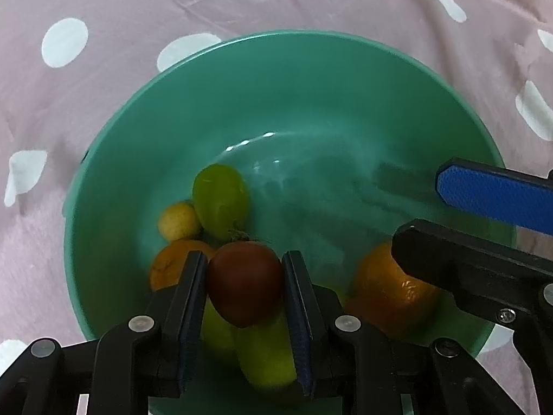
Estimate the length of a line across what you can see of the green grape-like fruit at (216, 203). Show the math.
Real span ≈ 3.2 cm
Endpoints: (196, 211), (247, 193)
Span in the image = √((247 - 196)² + (211 - 193)²) = 54 px
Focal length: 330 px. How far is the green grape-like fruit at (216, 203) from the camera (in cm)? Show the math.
Distance from the camera = focal length × real span / span in the image = 330 × 3.2 / 54 = 19.6 cm
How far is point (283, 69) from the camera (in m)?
0.197
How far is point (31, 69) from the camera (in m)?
0.341
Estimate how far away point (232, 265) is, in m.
0.108
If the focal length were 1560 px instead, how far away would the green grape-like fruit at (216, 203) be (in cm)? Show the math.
Distance from the camera = focal length × real span / span in the image = 1560 × 3.2 / 54 = 92.4 cm
